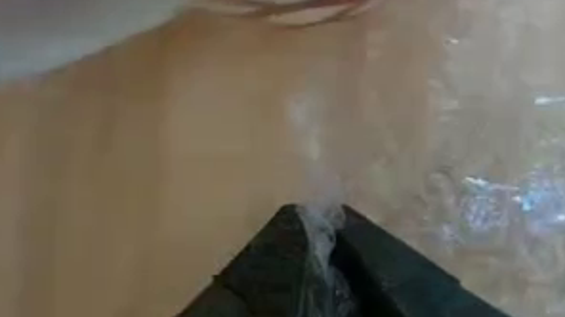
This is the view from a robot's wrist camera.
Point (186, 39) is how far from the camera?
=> 12.3cm
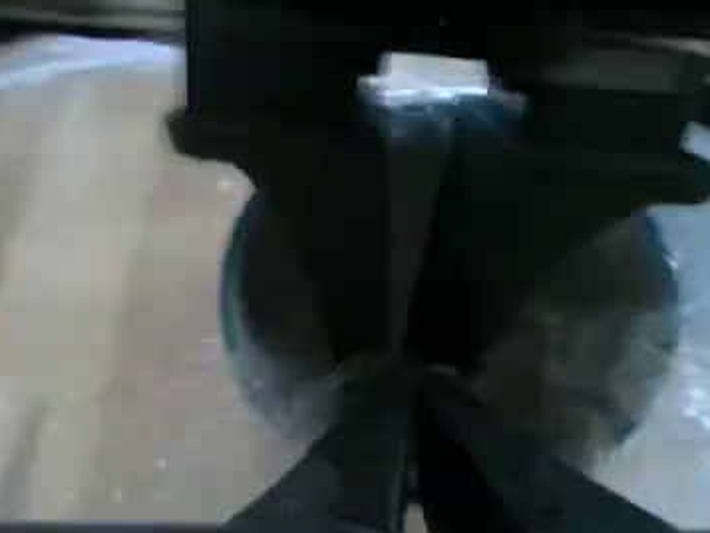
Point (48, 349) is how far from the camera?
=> 24.3cm
